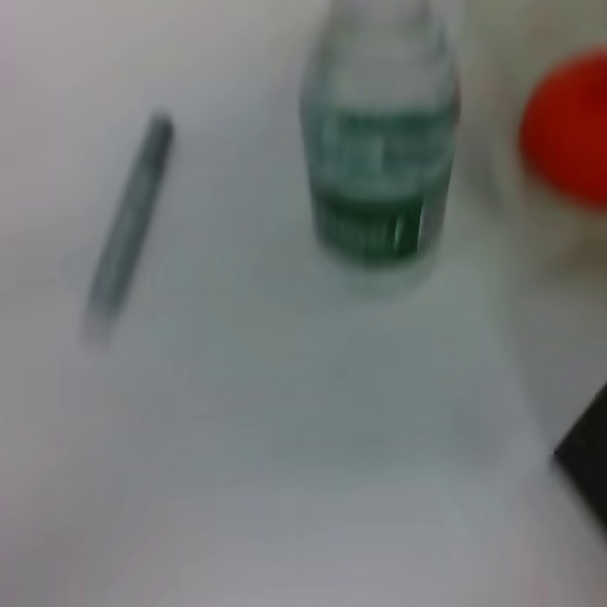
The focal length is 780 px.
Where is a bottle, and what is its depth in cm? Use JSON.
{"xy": [380, 91], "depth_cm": 25.6}
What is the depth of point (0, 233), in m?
0.385
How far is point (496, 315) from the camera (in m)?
0.360
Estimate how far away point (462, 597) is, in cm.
30.5
